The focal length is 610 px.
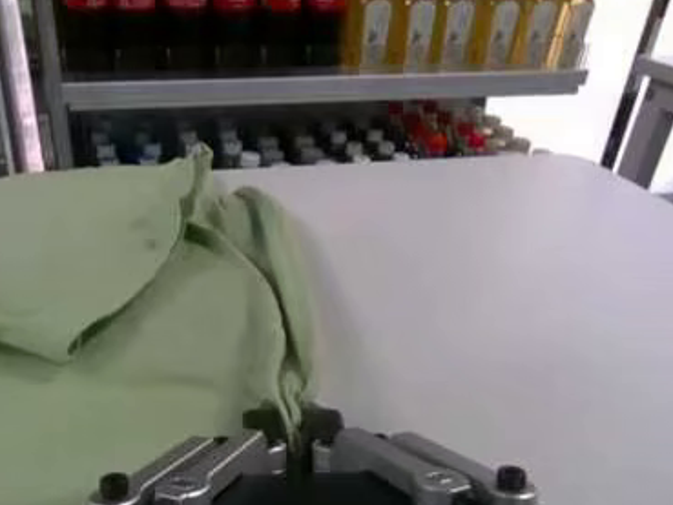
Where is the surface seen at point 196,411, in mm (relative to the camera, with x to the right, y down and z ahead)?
(-59, 67, 247)

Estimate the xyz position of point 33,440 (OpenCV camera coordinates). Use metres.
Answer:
(-0.109, 0.068, 0.205)

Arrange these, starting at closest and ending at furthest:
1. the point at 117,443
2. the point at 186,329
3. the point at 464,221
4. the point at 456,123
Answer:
the point at 117,443
the point at 186,329
the point at 464,221
the point at 456,123

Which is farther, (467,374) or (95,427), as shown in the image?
(467,374)

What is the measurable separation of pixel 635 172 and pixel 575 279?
77.6 centimetres

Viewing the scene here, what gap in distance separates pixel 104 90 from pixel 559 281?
28.51 inches

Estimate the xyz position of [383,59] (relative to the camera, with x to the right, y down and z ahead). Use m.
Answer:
(0.073, -0.308, 1.001)

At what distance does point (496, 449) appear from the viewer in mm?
228

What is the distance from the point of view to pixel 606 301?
0.329 m

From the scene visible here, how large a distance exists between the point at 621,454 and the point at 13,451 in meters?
0.223

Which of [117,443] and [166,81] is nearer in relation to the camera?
[117,443]

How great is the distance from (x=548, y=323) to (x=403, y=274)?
0.076 meters

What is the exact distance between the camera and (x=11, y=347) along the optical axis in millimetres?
245

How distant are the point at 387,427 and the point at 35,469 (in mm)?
134

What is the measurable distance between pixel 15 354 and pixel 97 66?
0.733 m

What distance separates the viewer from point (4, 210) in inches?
13.45

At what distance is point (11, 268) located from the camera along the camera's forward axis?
11.48 inches

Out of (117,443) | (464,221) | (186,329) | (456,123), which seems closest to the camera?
(117,443)

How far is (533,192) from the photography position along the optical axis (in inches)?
17.65

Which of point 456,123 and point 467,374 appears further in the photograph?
point 456,123

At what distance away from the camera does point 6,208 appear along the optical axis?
344mm

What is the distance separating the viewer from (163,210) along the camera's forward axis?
343 millimetres

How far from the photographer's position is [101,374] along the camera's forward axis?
238mm
